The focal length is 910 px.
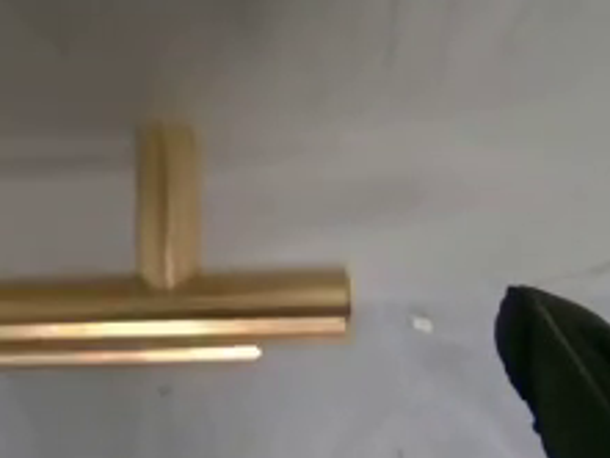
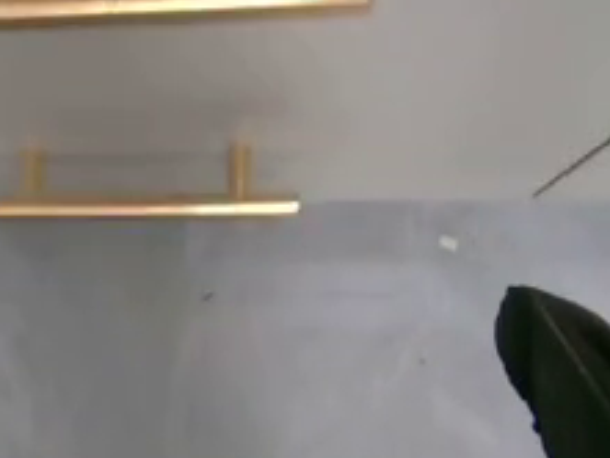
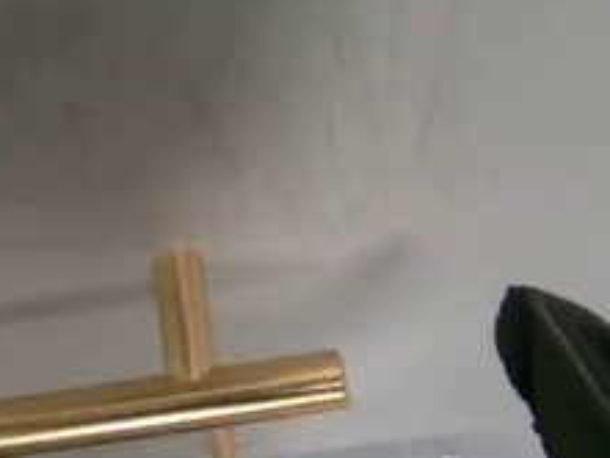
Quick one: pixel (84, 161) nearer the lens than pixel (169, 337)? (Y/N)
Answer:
Y
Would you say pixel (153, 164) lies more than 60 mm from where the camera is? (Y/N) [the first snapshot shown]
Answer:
Y
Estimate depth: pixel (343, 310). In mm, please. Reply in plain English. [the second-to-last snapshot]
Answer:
Pixel (343, 310) sits about 598 mm away.
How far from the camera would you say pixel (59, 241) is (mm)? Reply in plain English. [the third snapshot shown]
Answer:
I'd say 162 mm.
